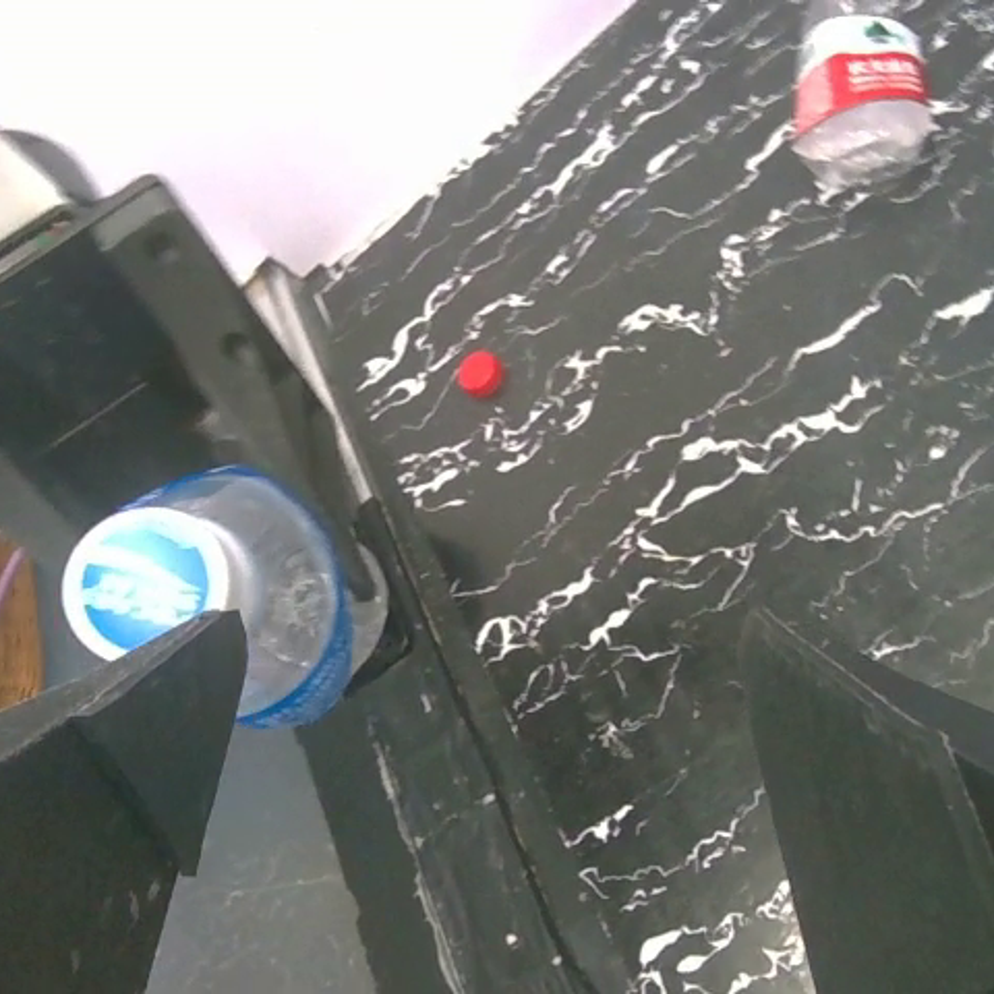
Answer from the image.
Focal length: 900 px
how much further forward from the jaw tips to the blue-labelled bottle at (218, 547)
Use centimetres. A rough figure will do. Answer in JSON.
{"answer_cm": 2}
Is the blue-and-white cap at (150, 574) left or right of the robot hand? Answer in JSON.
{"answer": "left"}
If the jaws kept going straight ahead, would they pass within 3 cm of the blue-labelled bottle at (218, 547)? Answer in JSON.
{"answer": false}
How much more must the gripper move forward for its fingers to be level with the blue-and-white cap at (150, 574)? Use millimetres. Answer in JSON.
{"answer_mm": 15}
